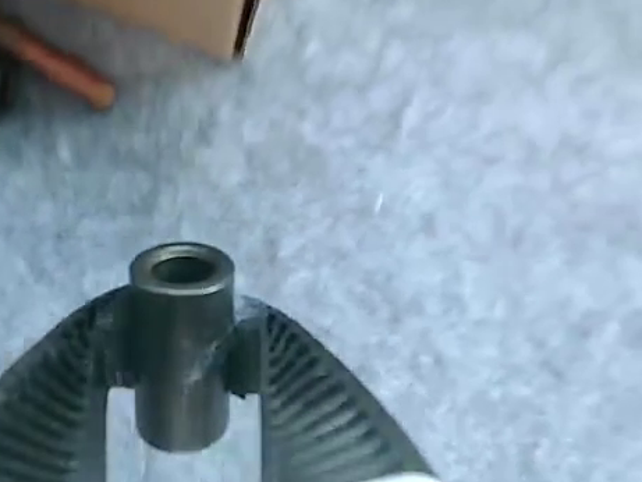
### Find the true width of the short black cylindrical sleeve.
0.6in.

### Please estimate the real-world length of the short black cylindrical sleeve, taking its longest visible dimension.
1.5in.

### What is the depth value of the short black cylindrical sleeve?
4.0in.

